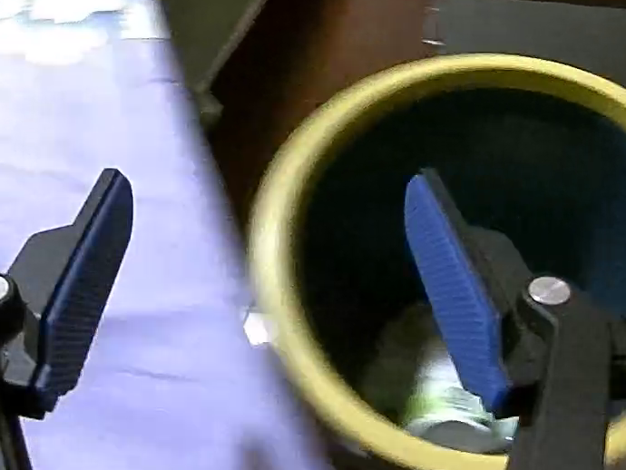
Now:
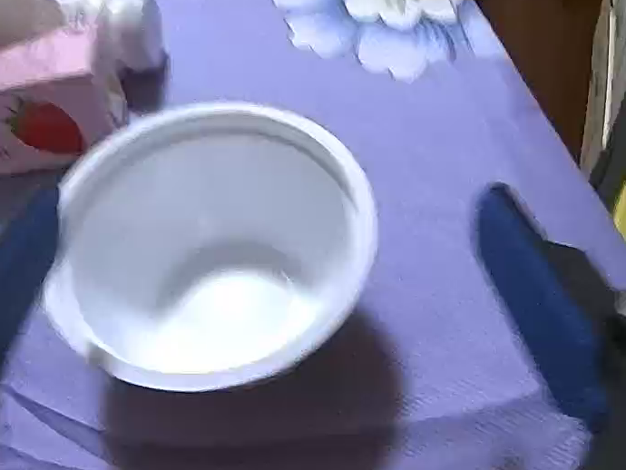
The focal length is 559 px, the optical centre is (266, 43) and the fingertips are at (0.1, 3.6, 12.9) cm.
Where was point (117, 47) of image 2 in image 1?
out of view
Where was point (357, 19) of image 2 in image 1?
[36, 20]
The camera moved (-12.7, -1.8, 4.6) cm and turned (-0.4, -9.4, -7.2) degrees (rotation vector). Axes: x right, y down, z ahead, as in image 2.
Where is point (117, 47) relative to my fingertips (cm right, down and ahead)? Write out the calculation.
In image 1: out of view, so can't triangulate
Depth ≈ 26.8 cm
Right of the camera ≈ -7.3 cm
Down from the camera ≈ 0.2 cm
Offset = (right, down, depth) - fingertips = (-7.3, 0.2, 26.8) - (0.1, 3.6, 12.9) = (-7.4, -3.4, 13.9) cm
Would the fingertips close on that exact spot? no
